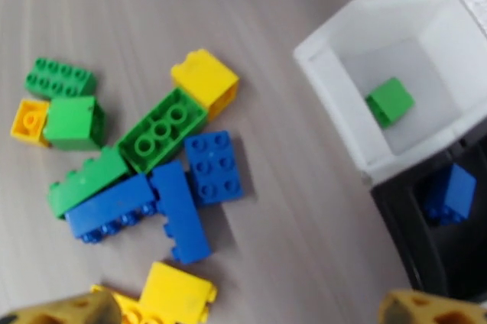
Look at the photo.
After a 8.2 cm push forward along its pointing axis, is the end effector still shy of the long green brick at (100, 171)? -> yes
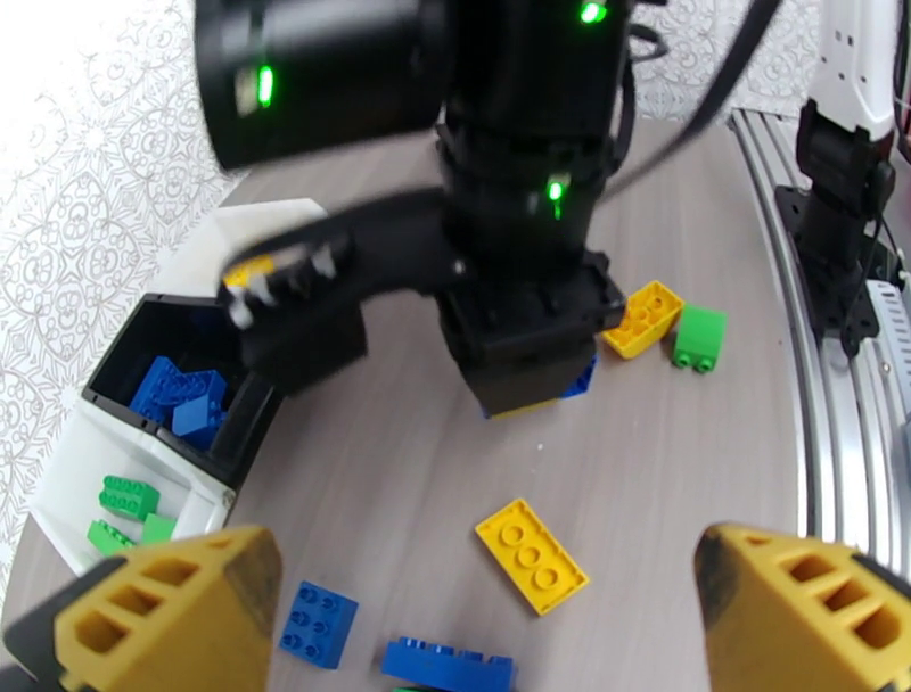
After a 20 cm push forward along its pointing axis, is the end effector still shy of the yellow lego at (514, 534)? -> no
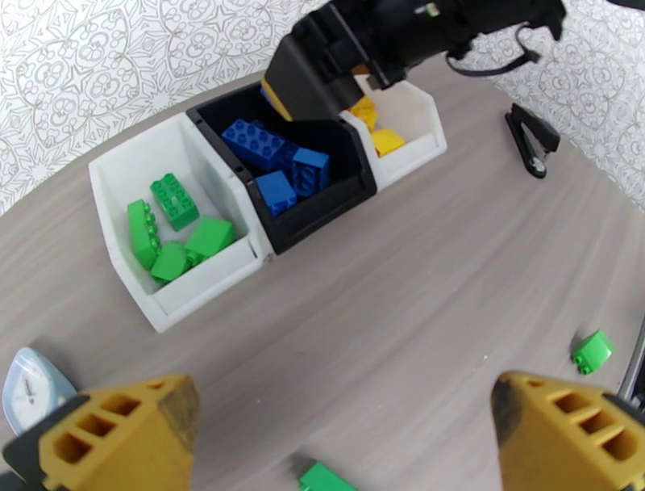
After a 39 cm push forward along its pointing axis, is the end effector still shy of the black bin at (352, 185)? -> no
